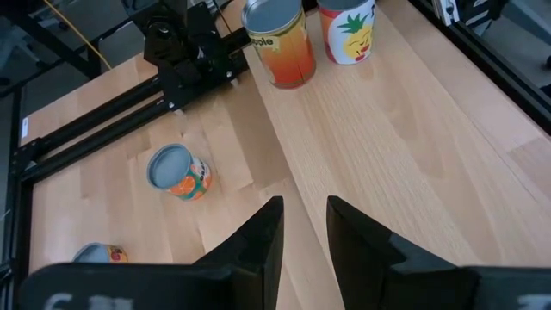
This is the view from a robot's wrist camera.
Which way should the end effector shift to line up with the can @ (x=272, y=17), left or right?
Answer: Left
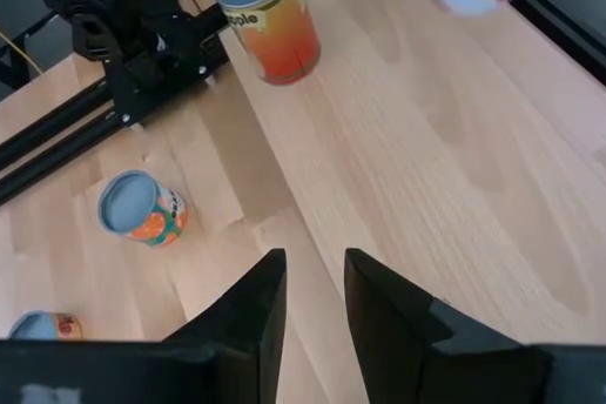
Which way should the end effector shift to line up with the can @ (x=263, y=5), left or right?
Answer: Left
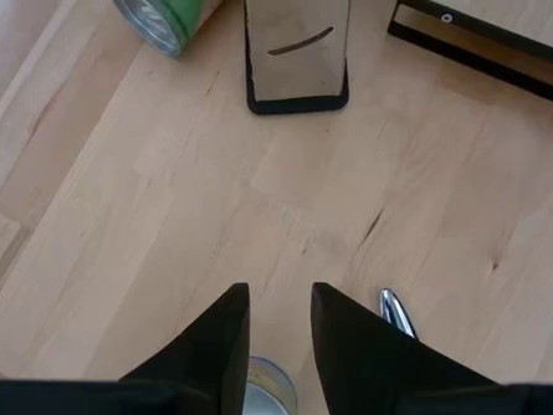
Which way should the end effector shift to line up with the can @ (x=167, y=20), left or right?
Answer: Left
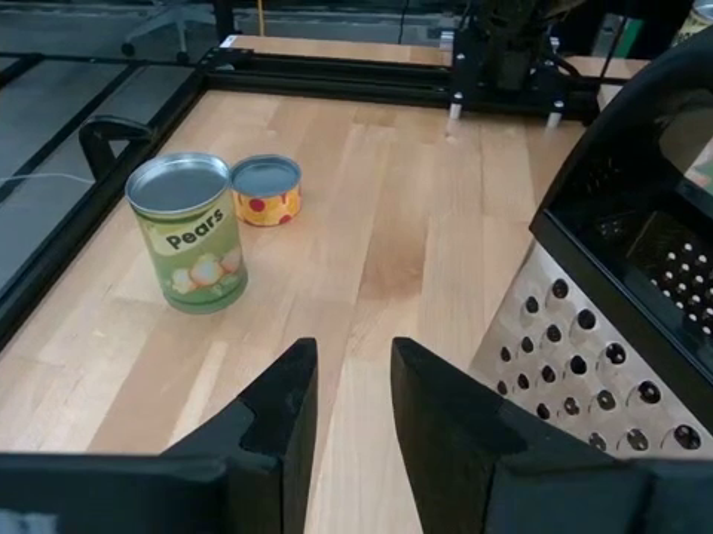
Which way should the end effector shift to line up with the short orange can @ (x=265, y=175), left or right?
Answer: Left
